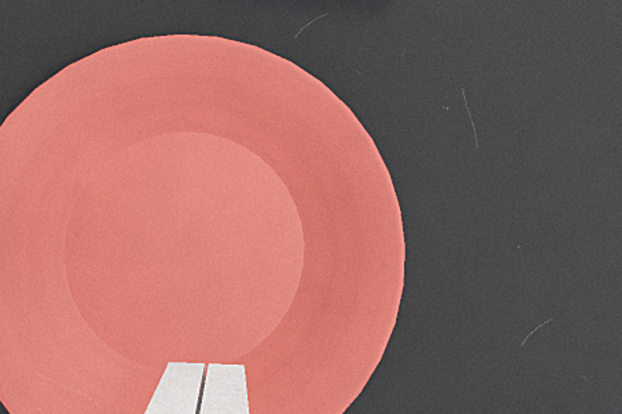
Estimate the left/right move needed to align the gripper with the plate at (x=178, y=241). (in millimeters) For the fingers to line up with the plate, the hand should shift 33 millimetres left.
How far is the surface at (x=28, y=59) from my fingertips, in millimeters? The Euclidean distance from the gripper fingertips to the surface at (x=28, y=59) is 233 millimetres.
Tell me if the surface at (x=553, y=2) is further right than the fingers. (Y/N) Y
Suppose you drive the end effector forward by 100 millimetres. Would you still come up short of the plate? (Y/N) Y
